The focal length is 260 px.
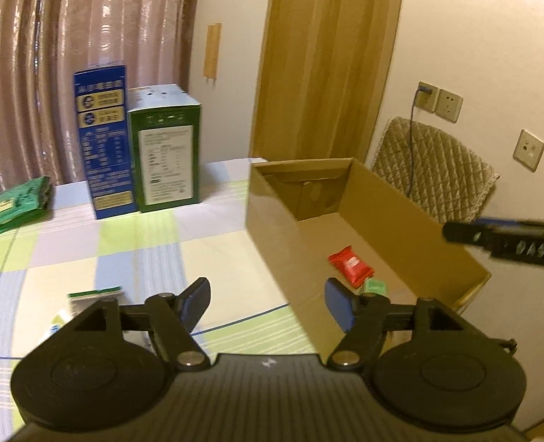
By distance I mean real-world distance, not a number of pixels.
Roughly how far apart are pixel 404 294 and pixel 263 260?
0.815ft

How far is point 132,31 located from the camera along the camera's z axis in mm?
902

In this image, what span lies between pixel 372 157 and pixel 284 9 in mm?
636

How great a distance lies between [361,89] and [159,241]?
2.534ft

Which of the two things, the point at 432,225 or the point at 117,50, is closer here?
the point at 432,225

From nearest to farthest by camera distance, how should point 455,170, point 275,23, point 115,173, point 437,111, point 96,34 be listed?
point 115,173 → point 275,23 → point 455,170 → point 437,111 → point 96,34

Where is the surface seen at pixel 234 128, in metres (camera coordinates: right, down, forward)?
(-0.118, -0.293, 0.799)

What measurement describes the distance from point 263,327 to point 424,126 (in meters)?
0.752

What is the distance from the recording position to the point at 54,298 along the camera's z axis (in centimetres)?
28.0

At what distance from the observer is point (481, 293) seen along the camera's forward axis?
0.639 m

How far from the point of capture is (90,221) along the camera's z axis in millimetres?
427

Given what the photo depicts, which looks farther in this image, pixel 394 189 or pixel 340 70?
pixel 340 70

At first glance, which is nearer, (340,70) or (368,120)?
(340,70)

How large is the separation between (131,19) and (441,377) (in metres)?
1.484

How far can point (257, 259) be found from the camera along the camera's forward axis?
1.396 feet

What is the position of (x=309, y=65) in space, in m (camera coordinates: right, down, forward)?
(0.105, -0.431, 0.640)

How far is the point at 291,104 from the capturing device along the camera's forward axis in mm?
692

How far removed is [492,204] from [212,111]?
1034 millimetres

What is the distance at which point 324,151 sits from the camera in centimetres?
86.2

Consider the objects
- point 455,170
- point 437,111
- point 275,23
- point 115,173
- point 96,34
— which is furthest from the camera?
point 96,34

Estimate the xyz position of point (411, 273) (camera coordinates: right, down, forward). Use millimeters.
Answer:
(236, 89, 398)

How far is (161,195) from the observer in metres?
0.472

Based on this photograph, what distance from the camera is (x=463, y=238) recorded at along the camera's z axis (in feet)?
0.567
